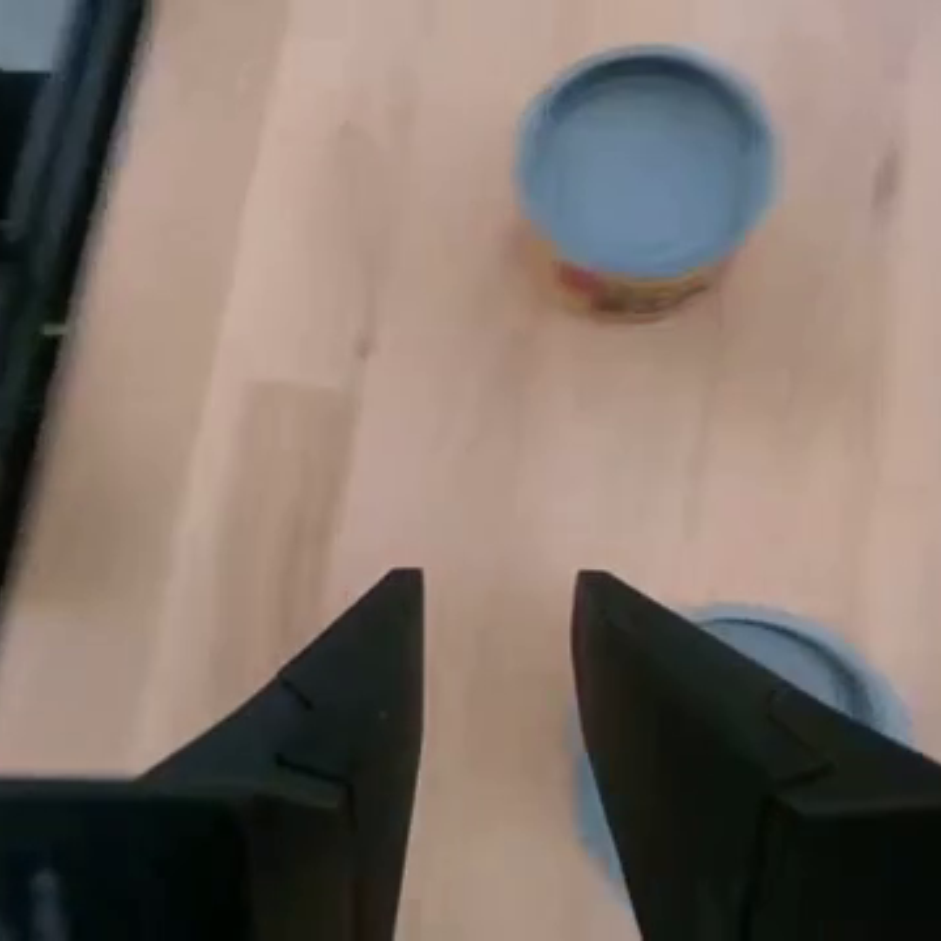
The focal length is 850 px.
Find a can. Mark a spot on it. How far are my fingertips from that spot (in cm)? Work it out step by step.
Where the fingertips would meet: at (501, 611), depth: about 10.9 cm
Can: at (644, 171), depth: about 21.5 cm
Ahead = object depth - fingertip depth = 21.5 - 10.9 = 10.6 cm
Right of the fingertips: about 4.7 cm
Down from the fingertips: about -9.3 cm
Distance = sqrt(ahead^2 + right^2 + down^2) = sqrt(10.6^2 + 4.7^2 + (-9.3)^2) = 14.9 cm
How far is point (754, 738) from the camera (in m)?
0.063
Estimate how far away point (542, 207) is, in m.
0.214
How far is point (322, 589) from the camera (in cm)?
23.6
